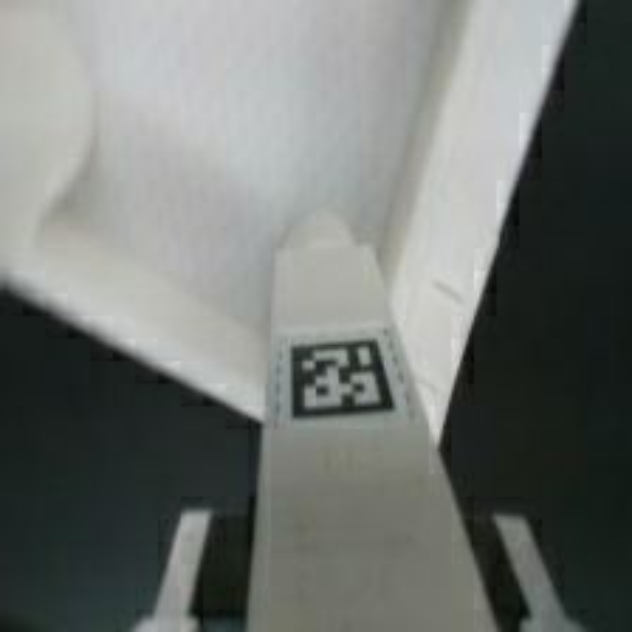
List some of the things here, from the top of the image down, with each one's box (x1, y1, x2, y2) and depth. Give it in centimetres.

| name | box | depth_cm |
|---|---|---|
| white rounded plastic object | [0, 0, 93, 271] | 12.1 |
| white tray | [6, 0, 576, 437] | 15.7 |

